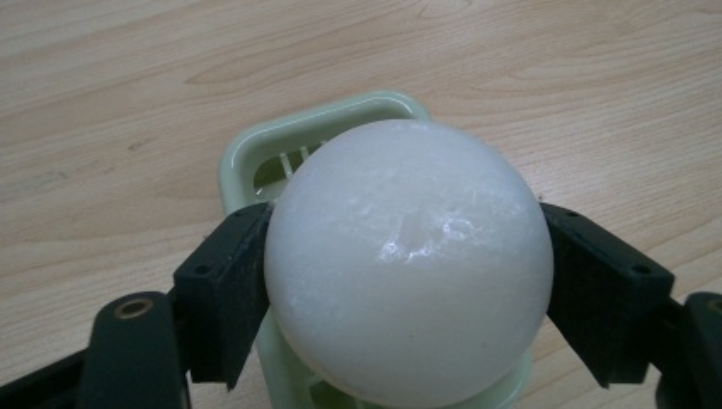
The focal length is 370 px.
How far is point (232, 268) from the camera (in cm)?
7.1
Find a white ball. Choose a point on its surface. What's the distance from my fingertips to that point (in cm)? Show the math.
Where the fingertips would meet: at (392, 229), depth ≈ 11.4 cm
White ball: at (409, 244), depth ≈ 7.0 cm
Forward = object depth - fingertip depth = 7.0 - 11.4 = -4.4 cm
Right of the fingertips ≈ 0.0 cm
Down from the fingertips ≈ 0.0 cm
Total distance = √(forward² + right² + down²) = √((-4.4)² + 0.0² + 0.0²) = 4.4 cm
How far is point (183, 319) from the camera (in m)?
0.067
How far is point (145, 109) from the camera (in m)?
0.178
